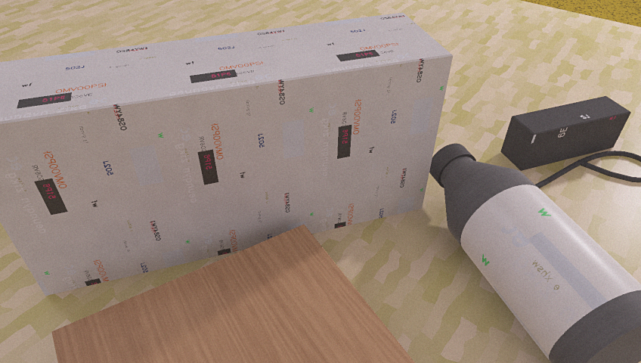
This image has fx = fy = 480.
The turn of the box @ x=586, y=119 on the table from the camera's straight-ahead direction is 70 deg.
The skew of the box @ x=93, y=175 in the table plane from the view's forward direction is 72 deg.
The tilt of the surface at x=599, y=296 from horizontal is 20 deg.
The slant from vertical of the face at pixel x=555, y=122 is 90 deg.
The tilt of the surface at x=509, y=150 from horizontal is 90 deg.
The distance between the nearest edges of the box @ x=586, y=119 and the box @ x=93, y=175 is 0.09m.
